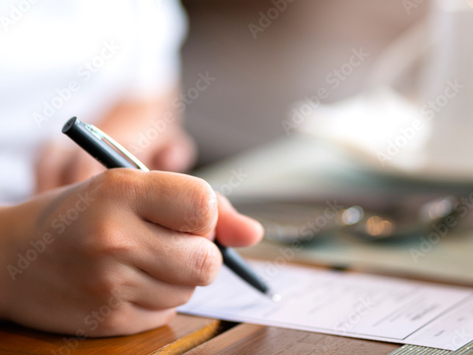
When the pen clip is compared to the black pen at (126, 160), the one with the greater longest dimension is the black pen.
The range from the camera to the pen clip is 486 millimeters.
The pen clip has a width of 3 millimeters.
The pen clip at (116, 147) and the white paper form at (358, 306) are 134 millimeters apart.
